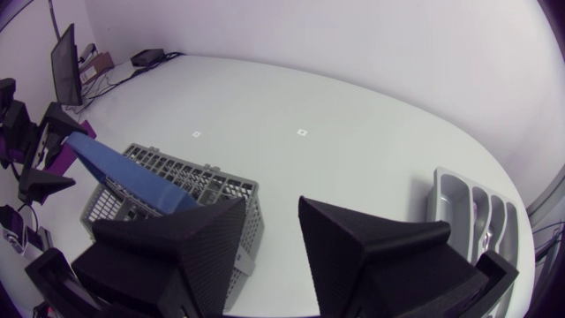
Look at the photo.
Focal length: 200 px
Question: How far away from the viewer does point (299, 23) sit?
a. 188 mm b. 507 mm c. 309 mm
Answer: b

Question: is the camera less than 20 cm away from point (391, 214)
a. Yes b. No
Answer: b

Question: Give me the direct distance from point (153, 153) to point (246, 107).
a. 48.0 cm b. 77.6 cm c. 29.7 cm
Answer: c

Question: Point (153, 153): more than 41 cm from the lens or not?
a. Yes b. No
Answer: b

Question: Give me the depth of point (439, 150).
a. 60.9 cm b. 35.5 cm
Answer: b

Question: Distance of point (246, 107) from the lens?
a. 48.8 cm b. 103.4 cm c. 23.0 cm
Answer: a

